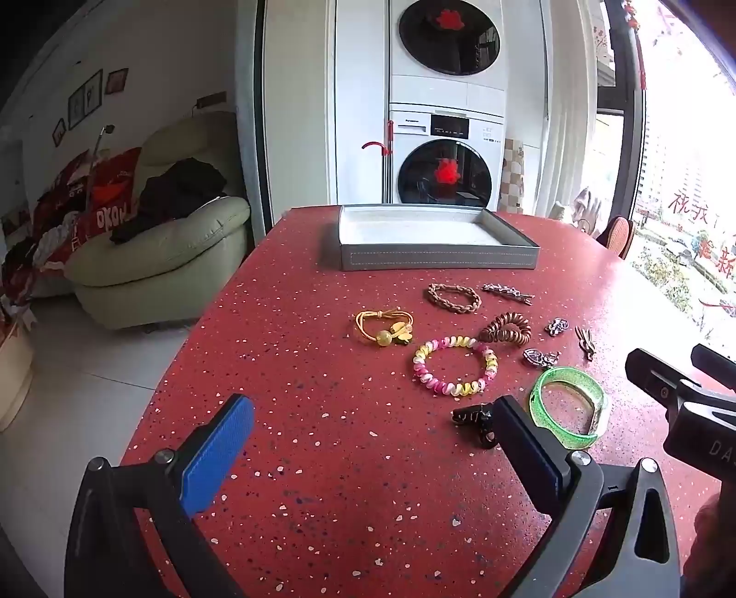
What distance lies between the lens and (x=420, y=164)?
1.247m

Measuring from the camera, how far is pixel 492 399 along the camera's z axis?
19.5 centimetres

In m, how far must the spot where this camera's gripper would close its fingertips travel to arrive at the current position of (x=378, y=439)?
0.063

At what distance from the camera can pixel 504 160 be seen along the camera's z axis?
4.097 ft

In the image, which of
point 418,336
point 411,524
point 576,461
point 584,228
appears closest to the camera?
point 576,461

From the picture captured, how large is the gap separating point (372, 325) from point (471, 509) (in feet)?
0.601

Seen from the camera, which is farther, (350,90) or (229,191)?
(229,191)

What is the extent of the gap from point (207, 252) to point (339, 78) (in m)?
1.022

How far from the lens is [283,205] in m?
1.108

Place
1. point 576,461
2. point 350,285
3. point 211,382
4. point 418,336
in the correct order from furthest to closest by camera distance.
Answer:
point 350,285 → point 418,336 → point 211,382 → point 576,461

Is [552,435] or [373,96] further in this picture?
[373,96]

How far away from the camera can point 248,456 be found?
15.8 cm

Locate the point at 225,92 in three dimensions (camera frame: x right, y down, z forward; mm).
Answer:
(-1005, -1537, 1309)

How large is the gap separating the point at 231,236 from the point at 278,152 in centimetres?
39.1

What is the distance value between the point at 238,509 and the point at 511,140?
1.714 m

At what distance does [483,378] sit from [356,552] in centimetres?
15.4

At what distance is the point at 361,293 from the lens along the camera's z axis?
0.316 m

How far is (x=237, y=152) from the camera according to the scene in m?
1.195

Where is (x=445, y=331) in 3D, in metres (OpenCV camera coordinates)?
(0.069, 0.016, 0.261)

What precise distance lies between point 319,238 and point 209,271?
67.3cm

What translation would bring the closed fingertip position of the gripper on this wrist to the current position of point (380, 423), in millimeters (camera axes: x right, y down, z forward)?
(7, 39, 52)

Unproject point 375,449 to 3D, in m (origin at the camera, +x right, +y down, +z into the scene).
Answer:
(0.002, 0.085, 0.166)

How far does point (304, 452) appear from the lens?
0.164 m

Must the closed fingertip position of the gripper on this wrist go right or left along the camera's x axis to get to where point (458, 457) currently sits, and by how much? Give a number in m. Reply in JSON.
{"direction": "right", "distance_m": 0.056}

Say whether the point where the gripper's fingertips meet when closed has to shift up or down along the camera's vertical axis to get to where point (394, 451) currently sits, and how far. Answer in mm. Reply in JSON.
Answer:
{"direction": "down", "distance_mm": 51}

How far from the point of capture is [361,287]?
1.071ft

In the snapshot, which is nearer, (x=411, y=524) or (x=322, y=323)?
(x=411, y=524)
